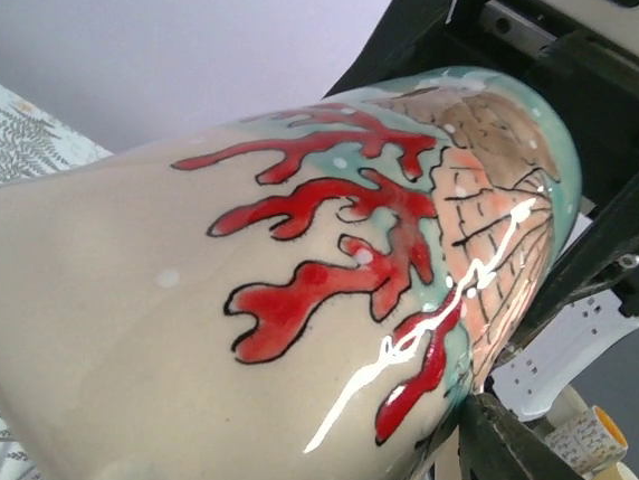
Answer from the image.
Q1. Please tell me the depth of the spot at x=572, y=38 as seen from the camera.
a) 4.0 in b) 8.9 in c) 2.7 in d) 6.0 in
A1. d) 6.0 in

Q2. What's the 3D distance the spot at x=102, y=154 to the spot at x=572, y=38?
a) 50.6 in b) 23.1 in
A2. b) 23.1 in

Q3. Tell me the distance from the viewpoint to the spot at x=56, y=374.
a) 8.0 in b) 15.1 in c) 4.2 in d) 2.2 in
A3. d) 2.2 in

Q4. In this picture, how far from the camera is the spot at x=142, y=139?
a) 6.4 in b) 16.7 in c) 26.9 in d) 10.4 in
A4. c) 26.9 in

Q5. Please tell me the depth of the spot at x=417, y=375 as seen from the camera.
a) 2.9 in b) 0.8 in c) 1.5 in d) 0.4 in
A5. a) 2.9 in

